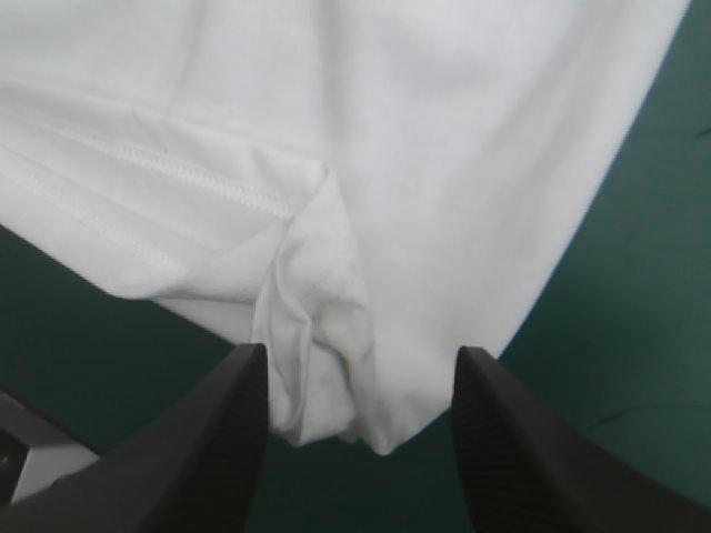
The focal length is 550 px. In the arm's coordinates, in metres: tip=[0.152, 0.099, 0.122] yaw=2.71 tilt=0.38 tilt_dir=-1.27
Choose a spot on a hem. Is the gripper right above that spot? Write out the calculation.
Hem: at (322, 355)
Going straight down, the gripper lands at: (394, 338)
Gap right in the picture: about -0.020 m
Gap up in the picture: about -0.005 m
Picture right, in the arm's axes = (cos(yaw), sin(yaw)) = (cos(2.71), sin(2.71)) = (-0.908, 0.418)
Picture up, in the arm's axes = (-sin(yaw), cos(yaw)) = (-0.418, -0.908)
Move = gap right * picture right + gap up * picture up = -0.020 * (-0.908, 0.418) + (-0.005) * (-0.418, -0.908) = (0.020, -0.004) m
Target = tip + move = (0.152, 0.099) + (0.020, -0.004) = (0.172, 0.095) m
Distance to move = sqrt(0.020^2 + (-0.004)^2) = 0.02040 m
Lined up (within 0.02 m)? 0.02040 >= 0.02, so no
